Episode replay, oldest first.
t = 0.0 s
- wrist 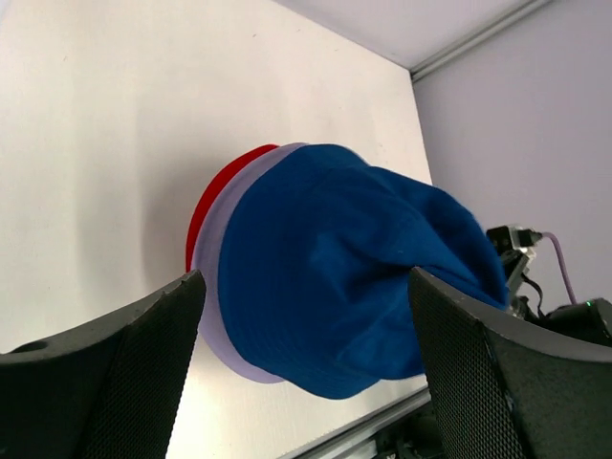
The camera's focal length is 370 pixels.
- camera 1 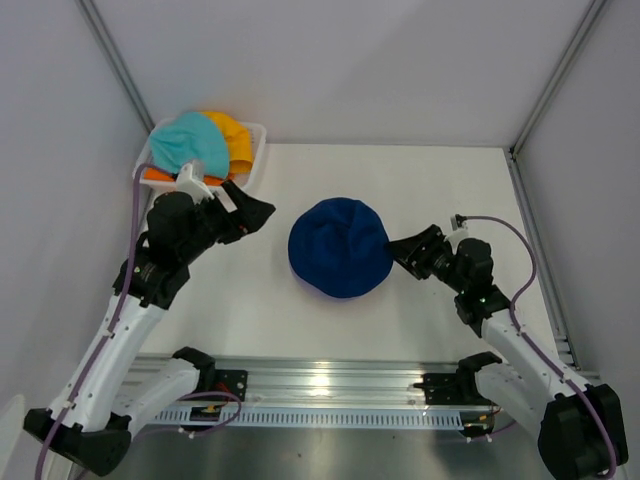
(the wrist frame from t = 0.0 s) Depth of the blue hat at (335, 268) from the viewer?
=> 26.8 cm
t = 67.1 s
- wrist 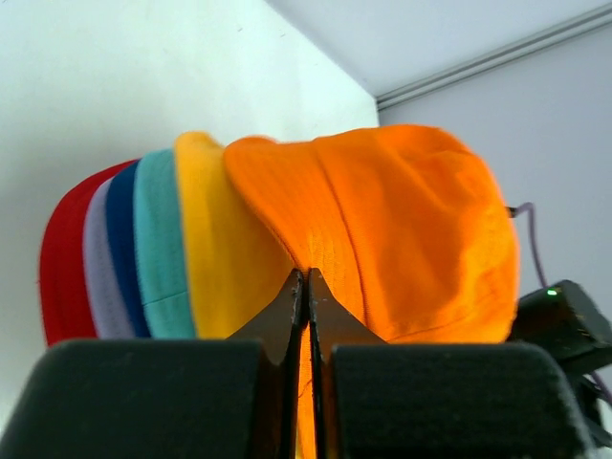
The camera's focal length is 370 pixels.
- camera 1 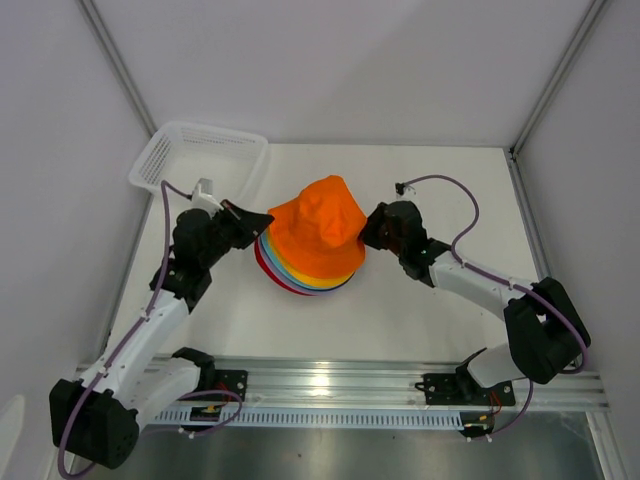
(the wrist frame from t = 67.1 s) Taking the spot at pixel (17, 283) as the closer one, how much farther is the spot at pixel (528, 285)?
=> 49.6 cm
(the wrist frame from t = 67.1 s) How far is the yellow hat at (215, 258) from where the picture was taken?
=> 16.3 cm
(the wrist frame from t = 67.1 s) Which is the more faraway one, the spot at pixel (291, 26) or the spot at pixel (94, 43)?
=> the spot at pixel (291, 26)
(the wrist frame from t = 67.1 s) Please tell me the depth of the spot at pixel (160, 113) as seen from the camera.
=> 37.0 cm
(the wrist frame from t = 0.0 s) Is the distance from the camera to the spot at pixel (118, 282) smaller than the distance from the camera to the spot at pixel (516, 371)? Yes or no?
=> no
